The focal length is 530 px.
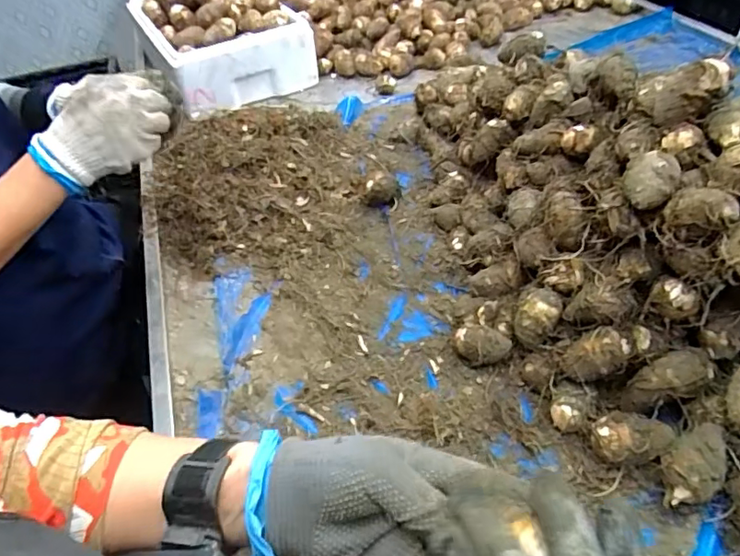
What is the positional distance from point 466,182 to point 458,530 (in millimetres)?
586

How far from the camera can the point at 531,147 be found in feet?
2.03

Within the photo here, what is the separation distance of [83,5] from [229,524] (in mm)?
2467

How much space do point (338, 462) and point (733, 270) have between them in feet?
1.11

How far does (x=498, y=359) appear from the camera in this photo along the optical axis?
552mm

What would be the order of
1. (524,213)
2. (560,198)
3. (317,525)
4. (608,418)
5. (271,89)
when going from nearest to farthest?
(317,525), (608,418), (560,198), (524,213), (271,89)

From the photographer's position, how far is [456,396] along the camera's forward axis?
54.5 centimetres

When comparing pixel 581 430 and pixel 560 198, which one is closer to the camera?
pixel 581 430

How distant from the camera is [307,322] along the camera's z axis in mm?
628

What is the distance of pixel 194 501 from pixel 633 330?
40.2 cm

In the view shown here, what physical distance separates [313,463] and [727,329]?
391 mm

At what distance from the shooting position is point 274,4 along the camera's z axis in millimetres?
1122

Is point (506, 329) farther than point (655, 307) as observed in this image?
Yes

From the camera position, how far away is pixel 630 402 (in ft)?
1.62

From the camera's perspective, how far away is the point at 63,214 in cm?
71.4

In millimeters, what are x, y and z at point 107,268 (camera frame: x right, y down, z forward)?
(-374, -14, 761)

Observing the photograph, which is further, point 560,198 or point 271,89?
point 271,89

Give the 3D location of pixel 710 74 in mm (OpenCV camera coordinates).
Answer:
(295, -177, 464)

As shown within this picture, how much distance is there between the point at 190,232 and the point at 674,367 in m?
0.62

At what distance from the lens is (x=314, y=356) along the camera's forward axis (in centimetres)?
59.3

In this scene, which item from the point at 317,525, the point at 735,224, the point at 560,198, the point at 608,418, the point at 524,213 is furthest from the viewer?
the point at 524,213

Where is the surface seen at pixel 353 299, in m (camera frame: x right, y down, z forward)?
(-0.020, 0.026, 0.653)

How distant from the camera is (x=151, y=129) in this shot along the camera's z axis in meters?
0.58
